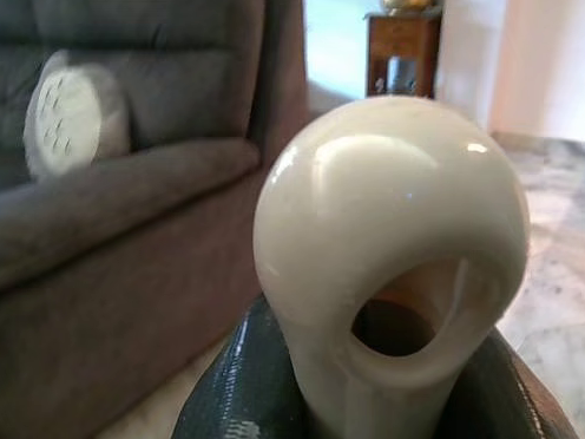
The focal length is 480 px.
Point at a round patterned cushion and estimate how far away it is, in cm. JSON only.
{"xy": [71, 115], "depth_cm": 97.8}
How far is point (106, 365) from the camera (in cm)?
86.9
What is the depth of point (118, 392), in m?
0.914
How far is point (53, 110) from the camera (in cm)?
99.5
